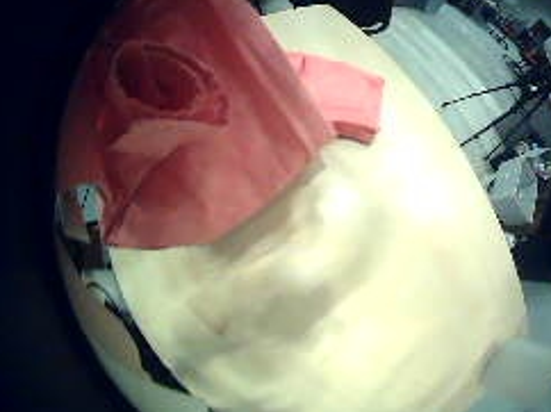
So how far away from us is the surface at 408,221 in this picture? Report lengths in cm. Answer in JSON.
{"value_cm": 19.0}
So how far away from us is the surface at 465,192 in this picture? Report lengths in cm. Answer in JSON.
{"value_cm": 16.3}
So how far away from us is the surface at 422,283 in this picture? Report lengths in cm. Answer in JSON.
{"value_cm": 17.3}
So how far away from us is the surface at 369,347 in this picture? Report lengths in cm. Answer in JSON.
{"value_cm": 18.3}
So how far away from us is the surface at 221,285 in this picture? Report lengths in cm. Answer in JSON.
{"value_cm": 24.5}
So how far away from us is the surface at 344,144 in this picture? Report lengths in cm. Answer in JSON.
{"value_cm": 22.7}
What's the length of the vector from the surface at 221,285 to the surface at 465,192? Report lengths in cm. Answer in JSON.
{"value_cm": 42.1}
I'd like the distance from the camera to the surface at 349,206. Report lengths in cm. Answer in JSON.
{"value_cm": 21.4}
